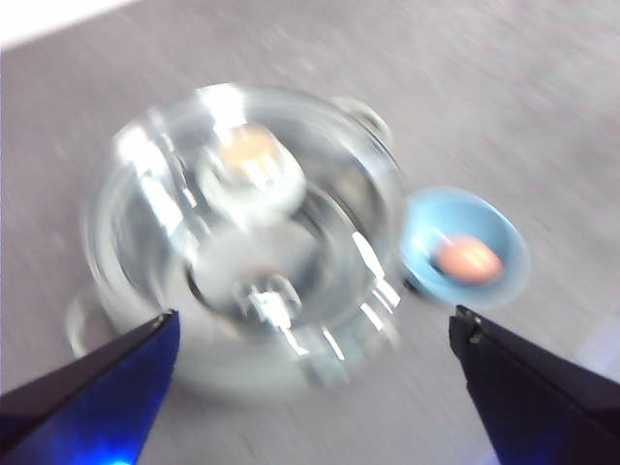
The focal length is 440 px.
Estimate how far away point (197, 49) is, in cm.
61.9
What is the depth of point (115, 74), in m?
0.59
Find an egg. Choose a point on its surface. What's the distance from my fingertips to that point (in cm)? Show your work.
Where the fingertips would meet: pixel (316, 321), depth ≈ 13.3 cm
Egg: pixel (463, 257), depth ≈ 43.1 cm
Forward = object depth − fingertip depth = 43.1 − 13.3 = 29.8 cm
Right of the fingertips ≈ 14.3 cm
Down from the fingertips ≈ -0.3 cm
Straight-line distance = √(forward² + right² + down²) = √(29.8² + 14.3² + (-0.3)²) = 33.1 cm
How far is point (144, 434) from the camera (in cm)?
9.5
